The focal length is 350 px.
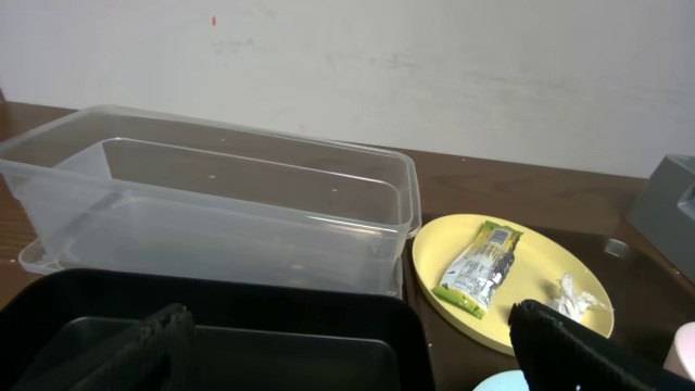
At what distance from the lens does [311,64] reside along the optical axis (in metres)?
0.540

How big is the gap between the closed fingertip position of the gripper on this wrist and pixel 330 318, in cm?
18.6

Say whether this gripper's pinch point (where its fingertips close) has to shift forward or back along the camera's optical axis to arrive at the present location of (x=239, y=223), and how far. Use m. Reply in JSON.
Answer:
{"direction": "forward", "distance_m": 0.159}

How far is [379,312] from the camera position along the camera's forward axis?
0.881 feet

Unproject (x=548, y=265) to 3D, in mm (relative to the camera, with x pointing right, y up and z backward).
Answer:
(210, -73, -371)

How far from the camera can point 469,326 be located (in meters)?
0.288

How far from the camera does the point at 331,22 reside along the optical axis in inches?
20.12

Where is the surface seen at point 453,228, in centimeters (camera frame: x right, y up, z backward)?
(11.5, -3.6, -39.7)

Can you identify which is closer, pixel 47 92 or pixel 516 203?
pixel 516 203

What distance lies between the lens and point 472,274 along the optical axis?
12.63 inches

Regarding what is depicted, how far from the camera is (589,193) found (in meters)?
0.560

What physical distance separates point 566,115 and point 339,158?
455 mm

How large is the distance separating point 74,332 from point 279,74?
42.2cm

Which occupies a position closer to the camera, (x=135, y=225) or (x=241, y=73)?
(x=135, y=225)

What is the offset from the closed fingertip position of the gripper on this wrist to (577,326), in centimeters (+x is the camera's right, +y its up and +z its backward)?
(5.0, 0.6, 2.0)

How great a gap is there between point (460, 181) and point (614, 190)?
0.279m

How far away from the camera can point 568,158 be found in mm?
629

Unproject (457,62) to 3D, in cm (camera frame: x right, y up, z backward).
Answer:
(16.5, 20.7, -54.3)

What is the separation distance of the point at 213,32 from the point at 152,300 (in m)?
0.411

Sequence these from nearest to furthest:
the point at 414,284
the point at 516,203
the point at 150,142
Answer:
the point at 414,284
the point at 150,142
the point at 516,203

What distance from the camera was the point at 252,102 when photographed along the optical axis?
56.7 cm

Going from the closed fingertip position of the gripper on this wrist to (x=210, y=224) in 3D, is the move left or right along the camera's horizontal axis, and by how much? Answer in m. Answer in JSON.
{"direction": "left", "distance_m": 0.103}

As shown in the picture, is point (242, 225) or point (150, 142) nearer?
point (242, 225)

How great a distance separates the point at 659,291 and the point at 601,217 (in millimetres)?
146

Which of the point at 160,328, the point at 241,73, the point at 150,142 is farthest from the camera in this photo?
the point at 241,73

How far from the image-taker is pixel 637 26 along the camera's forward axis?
52.2 centimetres

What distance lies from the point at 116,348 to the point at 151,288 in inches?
8.55
